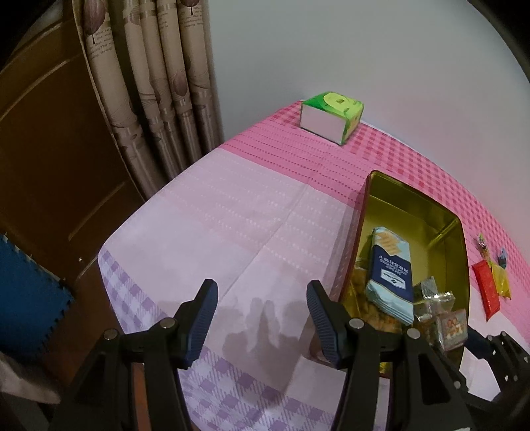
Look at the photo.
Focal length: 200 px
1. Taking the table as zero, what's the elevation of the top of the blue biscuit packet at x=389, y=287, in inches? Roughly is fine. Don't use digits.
two inches
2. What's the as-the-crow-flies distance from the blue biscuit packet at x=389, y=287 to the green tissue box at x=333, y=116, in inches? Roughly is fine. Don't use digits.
twelve inches
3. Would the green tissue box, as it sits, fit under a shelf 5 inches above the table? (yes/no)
yes
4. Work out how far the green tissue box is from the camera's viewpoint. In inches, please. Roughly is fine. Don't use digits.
twelve inches
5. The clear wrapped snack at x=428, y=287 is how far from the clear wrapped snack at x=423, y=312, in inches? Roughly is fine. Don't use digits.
one inch
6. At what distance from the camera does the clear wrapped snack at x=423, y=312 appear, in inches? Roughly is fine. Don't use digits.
six inches
